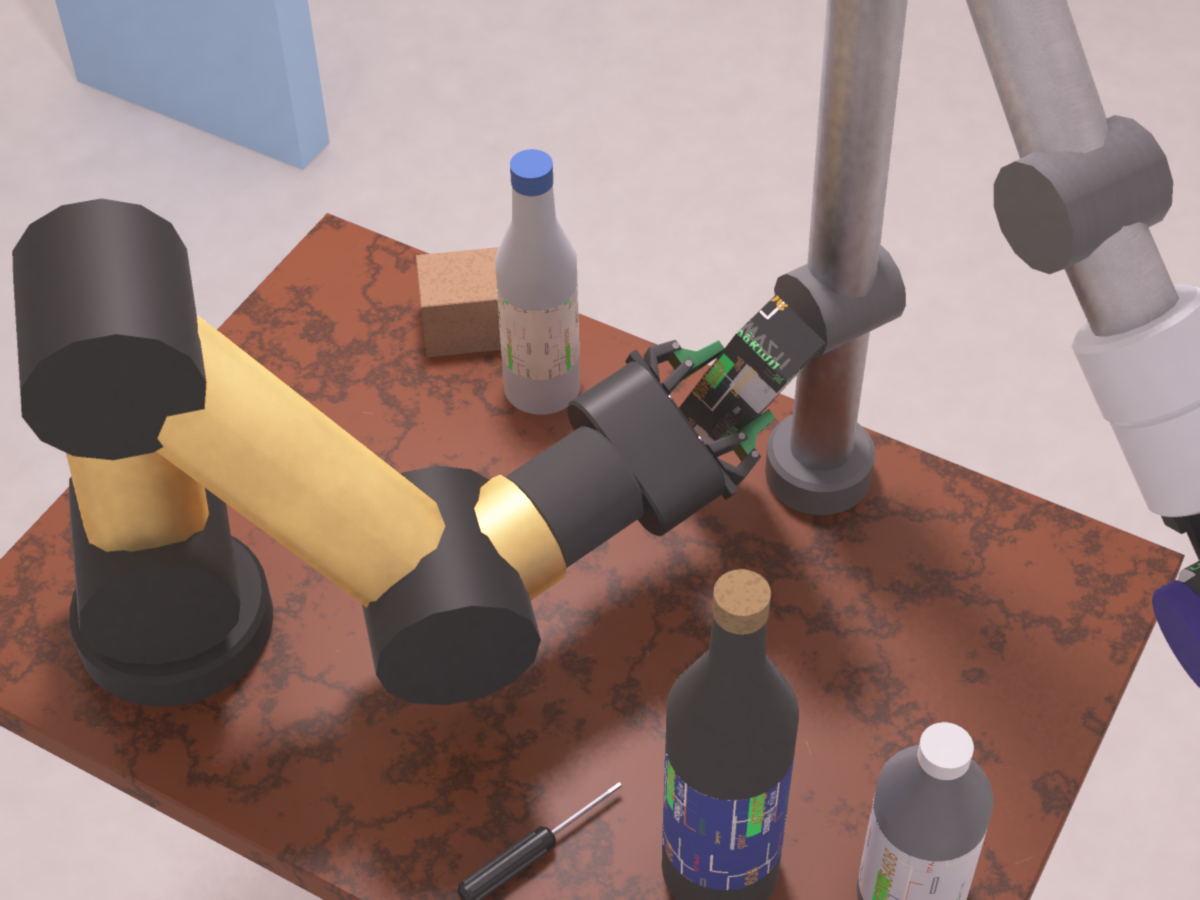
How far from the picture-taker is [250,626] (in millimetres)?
1324

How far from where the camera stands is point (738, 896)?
119.6 centimetres

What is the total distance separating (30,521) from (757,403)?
1608mm

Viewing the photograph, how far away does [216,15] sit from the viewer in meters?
2.897

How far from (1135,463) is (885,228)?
1994 millimetres

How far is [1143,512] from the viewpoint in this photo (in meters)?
2.602

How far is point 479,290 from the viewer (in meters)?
1.497

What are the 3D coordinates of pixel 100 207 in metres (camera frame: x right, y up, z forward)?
(-0.293, 0.142, 1.129)

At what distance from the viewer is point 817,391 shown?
1.345 meters

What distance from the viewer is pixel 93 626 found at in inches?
49.28

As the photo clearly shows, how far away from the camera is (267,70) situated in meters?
2.927

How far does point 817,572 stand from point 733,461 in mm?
119

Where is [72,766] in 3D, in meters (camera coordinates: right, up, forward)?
(-0.649, -0.389, 2.363)

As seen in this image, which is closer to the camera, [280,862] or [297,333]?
[280,862]

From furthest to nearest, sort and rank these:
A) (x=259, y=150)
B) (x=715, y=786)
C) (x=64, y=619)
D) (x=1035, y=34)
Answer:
(x=259, y=150)
(x=64, y=619)
(x=715, y=786)
(x=1035, y=34)

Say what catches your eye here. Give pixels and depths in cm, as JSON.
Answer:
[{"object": "bottle", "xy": [926, 821], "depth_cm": 110.5}, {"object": "box", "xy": [751, 371], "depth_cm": 124.0}]

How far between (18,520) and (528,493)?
1.571m

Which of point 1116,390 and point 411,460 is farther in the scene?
point 411,460
